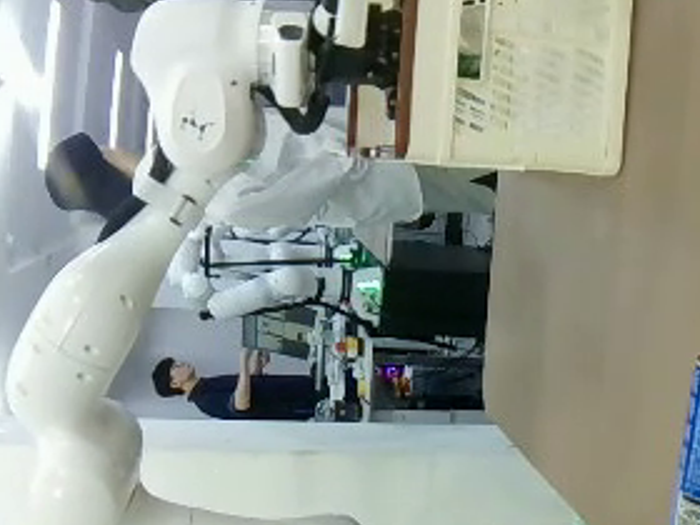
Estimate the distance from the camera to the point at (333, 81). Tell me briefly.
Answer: 87 cm.
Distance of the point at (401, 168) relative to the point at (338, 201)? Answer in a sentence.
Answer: The distance is about 16 cm.
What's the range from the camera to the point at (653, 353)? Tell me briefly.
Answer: Looks like 70 cm.
